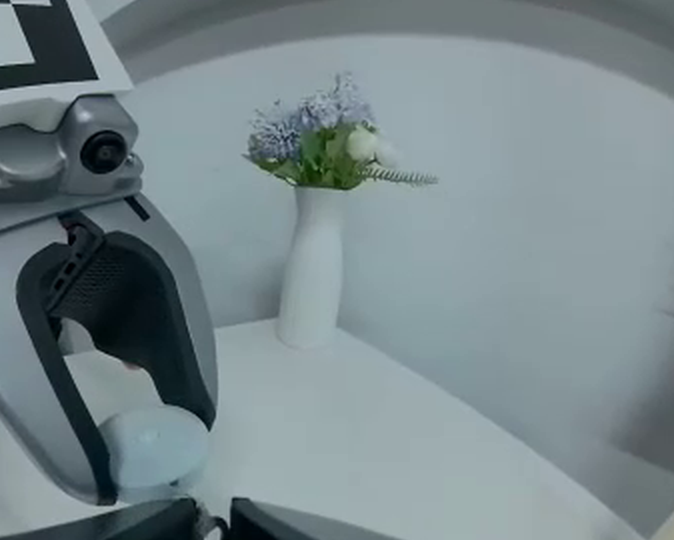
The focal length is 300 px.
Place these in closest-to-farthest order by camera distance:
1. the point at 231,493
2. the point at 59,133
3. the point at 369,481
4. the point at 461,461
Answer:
the point at 59,133 < the point at 231,493 < the point at 369,481 < the point at 461,461

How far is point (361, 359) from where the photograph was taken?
0.48m

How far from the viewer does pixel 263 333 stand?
50.8cm

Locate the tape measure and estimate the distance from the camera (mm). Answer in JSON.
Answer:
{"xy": [149, 441], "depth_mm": 91}

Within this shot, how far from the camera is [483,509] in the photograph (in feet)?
0.78

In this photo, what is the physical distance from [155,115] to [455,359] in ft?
3.34

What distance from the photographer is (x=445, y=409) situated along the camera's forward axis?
1.271ft

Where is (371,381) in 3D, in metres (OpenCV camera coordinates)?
(0.053, 0.151, 0.419)

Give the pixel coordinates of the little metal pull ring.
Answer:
(209,535)

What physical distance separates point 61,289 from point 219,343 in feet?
1.19

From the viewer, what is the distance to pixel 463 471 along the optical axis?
0.927 feet

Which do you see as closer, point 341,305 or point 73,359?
point 73,359

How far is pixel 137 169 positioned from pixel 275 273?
25.24 inches

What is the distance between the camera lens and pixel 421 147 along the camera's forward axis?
0.63m

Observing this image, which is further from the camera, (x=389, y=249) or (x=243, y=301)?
(x=243, y=301)

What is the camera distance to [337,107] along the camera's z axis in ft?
1.07

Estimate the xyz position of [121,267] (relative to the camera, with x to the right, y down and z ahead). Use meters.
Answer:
(-0.096, -0.006, 0.116)

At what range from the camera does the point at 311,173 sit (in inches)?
15.80

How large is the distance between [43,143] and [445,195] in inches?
25.27
